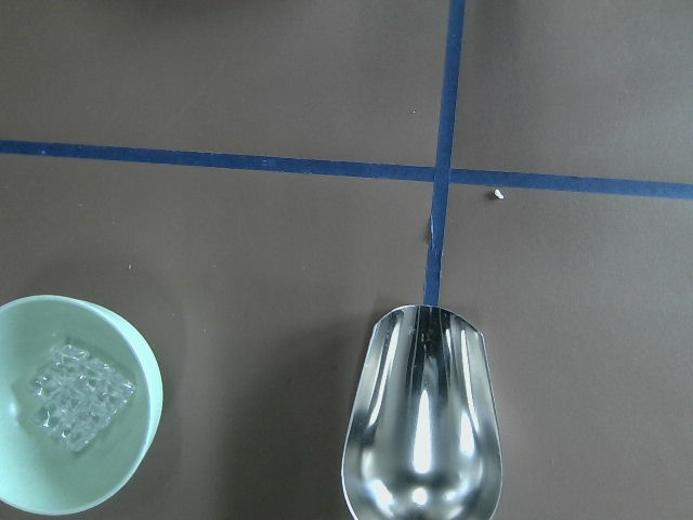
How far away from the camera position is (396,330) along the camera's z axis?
329mm

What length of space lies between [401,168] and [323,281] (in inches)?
3.71

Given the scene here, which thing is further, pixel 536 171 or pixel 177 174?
pixel 177 174

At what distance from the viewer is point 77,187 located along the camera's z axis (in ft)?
1.19

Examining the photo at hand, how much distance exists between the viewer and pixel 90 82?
1.187 ft

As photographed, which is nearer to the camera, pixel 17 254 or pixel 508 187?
pixel 508 187

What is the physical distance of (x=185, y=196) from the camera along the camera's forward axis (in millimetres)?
356

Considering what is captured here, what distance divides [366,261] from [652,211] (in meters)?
0.19

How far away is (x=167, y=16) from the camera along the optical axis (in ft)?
1.17

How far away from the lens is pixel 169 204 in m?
0.36

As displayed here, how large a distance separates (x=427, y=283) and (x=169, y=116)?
21.7 centimetres

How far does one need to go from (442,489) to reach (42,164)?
0.36 m

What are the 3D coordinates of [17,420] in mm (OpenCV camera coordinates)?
(-231, 114, 348)

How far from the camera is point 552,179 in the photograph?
334 mm

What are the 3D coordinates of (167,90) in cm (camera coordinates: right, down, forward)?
(-12.9, -12.0, 35.7)

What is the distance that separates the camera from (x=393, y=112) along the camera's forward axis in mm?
343

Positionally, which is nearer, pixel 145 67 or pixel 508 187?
pixel 508 187

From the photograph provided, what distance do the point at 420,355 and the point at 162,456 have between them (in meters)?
0.20

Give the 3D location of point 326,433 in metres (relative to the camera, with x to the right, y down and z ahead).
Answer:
(-0.015, 0.122, 0.348)

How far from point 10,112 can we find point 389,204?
287 mm

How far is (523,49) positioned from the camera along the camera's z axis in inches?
13.19
